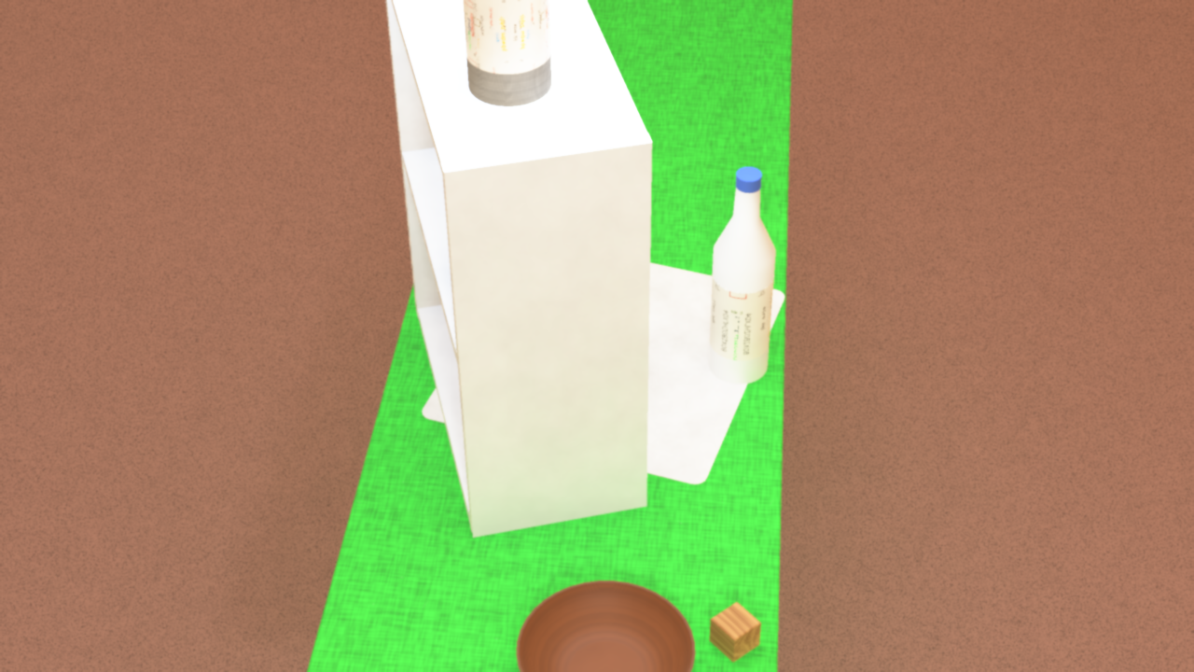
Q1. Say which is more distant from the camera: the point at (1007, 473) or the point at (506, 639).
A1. the point at (1007, 473)

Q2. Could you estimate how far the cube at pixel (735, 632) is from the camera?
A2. 1.91 m

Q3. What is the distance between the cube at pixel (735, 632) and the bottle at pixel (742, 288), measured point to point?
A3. 0.45 m

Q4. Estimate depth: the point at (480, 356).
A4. 1.89 m

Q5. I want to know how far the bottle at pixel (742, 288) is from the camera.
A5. 2.16 m

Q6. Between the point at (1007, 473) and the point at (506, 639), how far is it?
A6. 1.42 m

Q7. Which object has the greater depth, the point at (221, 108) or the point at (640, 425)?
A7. the point at (221, 108)

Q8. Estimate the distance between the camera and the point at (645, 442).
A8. 2.03 m

